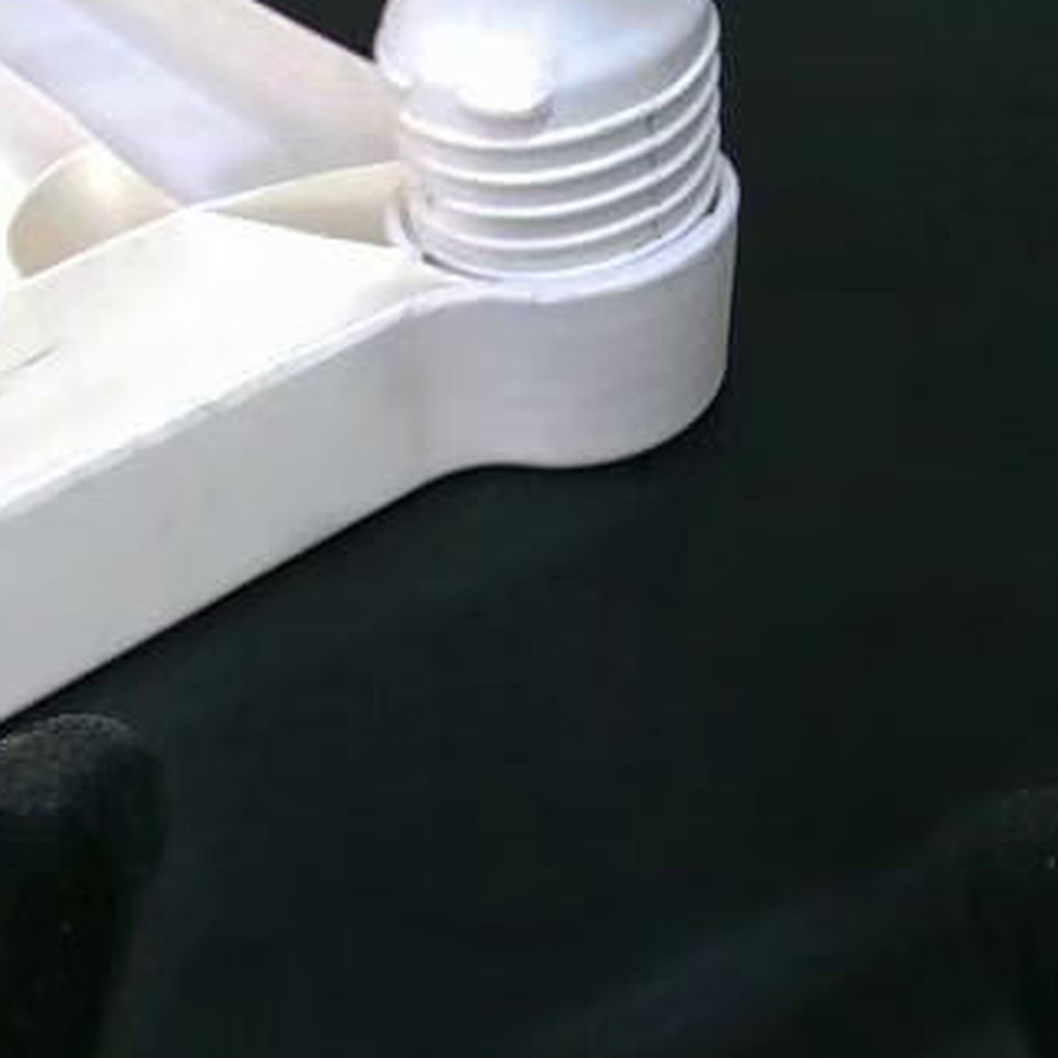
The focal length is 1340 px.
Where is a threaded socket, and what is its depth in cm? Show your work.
Location: (558, 185)
Edge pixels: (399, 222), (719, 126)
Span in the image = sqrt((719 - 399)**2 + (222 - 126)**2) = 334 px
Real span ~ 4.8 cm
Distance = focal length * real span / span in the image = 1340 * 4.8 / 334 = 19.3 cm
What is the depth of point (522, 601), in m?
0.199
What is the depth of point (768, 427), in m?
0.217
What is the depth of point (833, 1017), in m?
0.153
